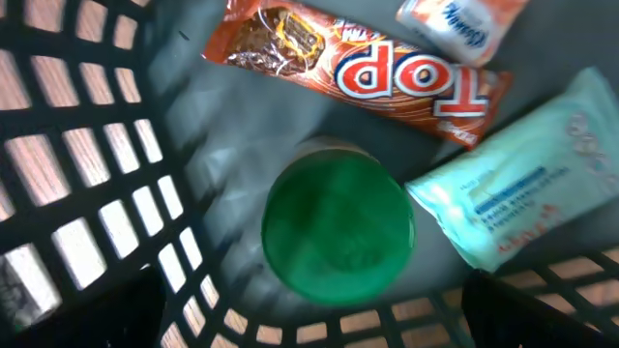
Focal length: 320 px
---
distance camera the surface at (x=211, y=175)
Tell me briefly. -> Estimated at 21.1 cm.
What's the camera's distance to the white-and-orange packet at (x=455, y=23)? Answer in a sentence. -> It's about 17.0 cm away.
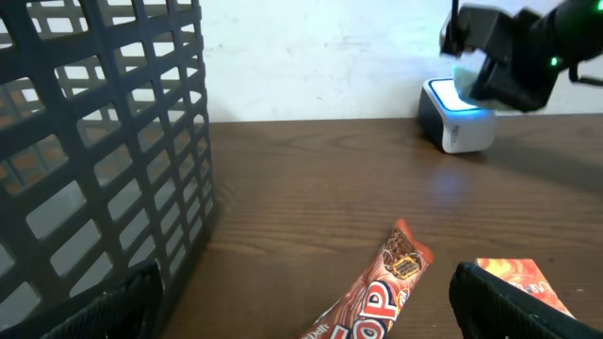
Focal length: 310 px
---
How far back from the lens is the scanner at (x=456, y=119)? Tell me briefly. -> Somewhere near 45.0 cm.
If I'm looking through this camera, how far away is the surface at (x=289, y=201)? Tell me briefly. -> Estimated at 39.1 cm.
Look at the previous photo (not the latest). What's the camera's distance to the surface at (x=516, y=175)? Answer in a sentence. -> The depth is 19.1 cm.
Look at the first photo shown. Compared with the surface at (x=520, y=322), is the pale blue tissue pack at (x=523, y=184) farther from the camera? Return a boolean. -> true
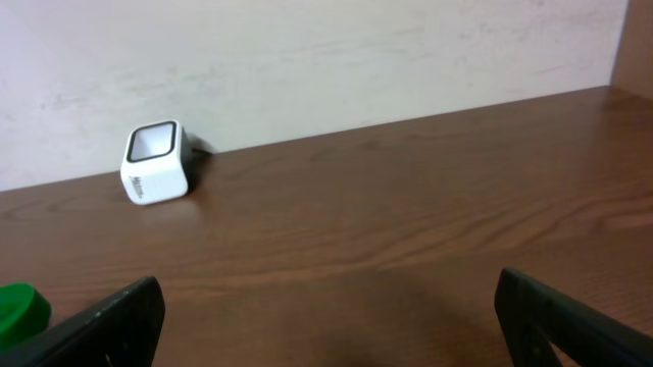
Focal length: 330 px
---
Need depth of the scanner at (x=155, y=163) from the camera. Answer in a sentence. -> That's 46.3 cm.
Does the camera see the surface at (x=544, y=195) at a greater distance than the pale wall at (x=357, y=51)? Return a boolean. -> false
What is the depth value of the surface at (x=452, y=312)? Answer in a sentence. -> It's about 26.6 cm away.
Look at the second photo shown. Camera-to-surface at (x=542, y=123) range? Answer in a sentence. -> That's 56.9 cm.
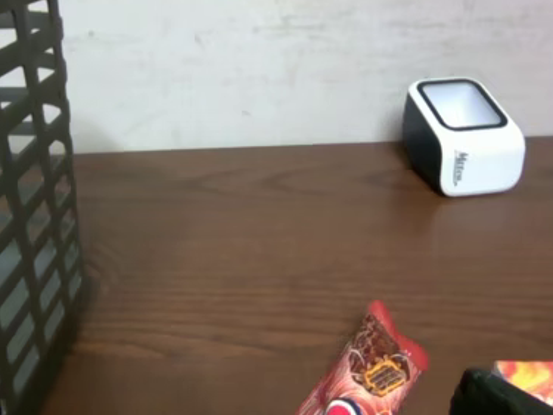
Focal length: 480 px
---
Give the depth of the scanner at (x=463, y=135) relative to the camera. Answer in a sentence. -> The scanner at (x=463, y=135) sits about 48.3 cm away.
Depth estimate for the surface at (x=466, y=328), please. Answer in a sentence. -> It's about 34.5 cm away.
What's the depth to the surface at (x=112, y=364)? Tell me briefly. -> Around 30.3 cm.
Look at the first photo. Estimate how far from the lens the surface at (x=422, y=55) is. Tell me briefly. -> 17.7 cm, roughly.
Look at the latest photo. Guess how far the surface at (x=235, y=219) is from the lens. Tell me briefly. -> Looks like 46.1 cm.
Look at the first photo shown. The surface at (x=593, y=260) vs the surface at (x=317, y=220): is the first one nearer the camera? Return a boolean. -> false
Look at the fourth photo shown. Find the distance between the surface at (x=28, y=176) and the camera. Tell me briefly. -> Maybe 22.1 cm.
